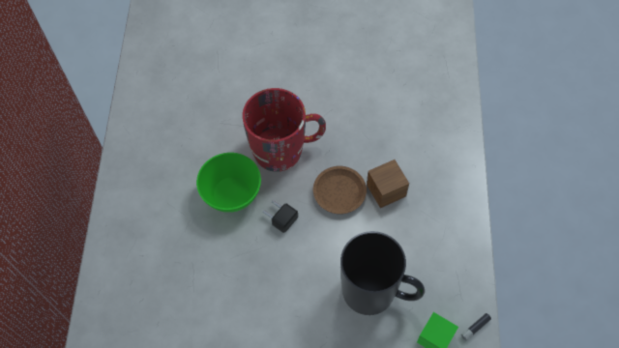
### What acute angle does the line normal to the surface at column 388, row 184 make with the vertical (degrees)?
0 degrees.

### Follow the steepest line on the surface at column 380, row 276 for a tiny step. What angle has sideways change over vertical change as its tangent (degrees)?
89 degrees.

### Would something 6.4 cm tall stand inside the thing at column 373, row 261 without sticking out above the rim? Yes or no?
Yes.

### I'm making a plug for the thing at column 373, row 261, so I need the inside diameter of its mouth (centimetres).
7.4 cm.

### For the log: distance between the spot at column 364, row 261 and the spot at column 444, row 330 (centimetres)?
13.5 cm.

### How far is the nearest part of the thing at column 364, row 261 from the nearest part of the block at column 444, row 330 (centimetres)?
2.3 cm.

